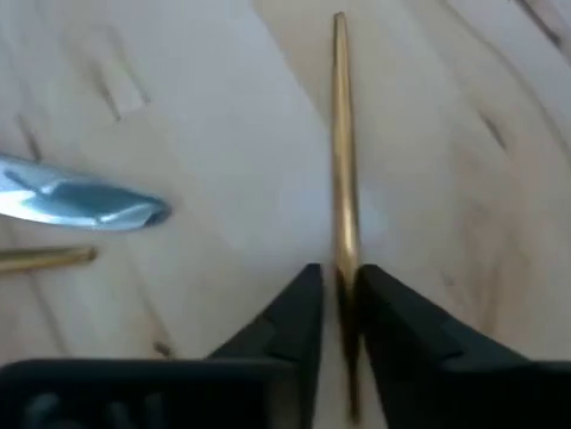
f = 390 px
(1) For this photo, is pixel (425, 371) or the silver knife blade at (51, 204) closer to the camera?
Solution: Pixel (425, 371)
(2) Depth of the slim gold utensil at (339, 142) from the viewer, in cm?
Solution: 9.3 cm
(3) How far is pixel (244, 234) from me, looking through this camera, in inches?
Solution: 3.6 in
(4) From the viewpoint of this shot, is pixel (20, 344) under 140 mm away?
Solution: Yes
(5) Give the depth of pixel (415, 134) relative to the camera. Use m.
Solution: 0.093 m
